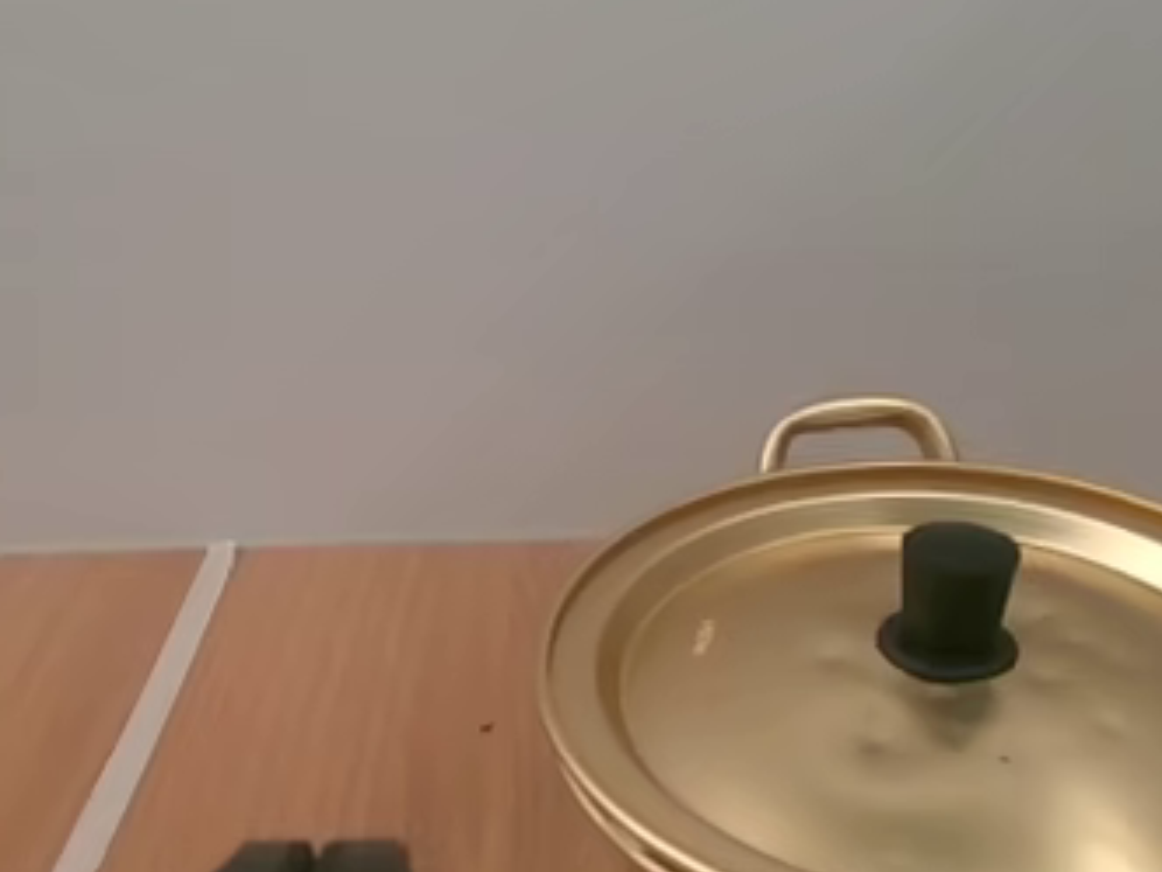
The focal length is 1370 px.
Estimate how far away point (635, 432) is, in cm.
48.3
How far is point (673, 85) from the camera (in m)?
0.42
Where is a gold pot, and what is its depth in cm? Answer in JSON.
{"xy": [995, 779], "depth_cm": 25.1}
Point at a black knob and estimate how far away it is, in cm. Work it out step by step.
Location: (957, 569)
Endpoints: (947, 681), (952, 524)
Size in pixels = √((952 - 947)² + (681 - 524)²) = 157 px
Real size ≈ 3.3 cm
Depth = focal length · real size / size in pixels = 1370 · 3.3 / 157 = 28.8 cm
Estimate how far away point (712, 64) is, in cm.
41.8
